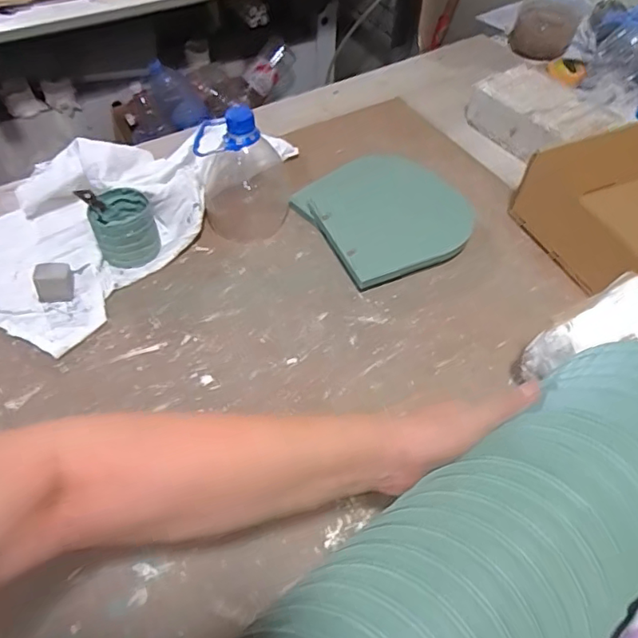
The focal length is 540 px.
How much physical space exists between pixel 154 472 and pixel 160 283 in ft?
1.102

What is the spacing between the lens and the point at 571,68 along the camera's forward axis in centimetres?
93.4

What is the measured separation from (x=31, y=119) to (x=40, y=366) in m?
1.336

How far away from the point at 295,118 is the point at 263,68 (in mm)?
906

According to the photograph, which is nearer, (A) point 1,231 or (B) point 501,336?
(B) point 501,336

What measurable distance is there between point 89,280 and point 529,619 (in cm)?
50.9

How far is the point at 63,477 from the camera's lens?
27.7cm

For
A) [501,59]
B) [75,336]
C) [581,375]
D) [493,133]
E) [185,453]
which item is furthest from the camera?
[501,59]

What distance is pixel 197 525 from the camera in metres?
0.321

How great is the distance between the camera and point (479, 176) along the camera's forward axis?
726 millimetres

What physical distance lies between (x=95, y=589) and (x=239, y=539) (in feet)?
0.366

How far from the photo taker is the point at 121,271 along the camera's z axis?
0.597 metres

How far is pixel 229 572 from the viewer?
1.354ft

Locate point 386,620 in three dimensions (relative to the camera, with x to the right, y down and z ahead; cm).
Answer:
(3.6, 16.3, 29.1)

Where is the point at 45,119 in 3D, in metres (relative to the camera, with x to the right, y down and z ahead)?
(-0.803, -0.587, 1.575)

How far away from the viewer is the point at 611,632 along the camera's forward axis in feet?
0.970

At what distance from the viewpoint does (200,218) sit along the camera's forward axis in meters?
0.619

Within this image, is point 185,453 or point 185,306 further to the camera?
point 185,306

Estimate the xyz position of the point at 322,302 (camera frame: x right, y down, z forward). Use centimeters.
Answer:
(0.4, -1.8, 58.2)

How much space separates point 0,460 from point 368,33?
166.3 cm

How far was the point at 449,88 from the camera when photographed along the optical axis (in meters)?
0.870

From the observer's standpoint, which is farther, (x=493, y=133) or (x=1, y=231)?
(x=493, y=133)

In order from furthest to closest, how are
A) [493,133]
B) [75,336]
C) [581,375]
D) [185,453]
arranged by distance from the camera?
[493,133] > [75,336] > [581,375] > [185,453]
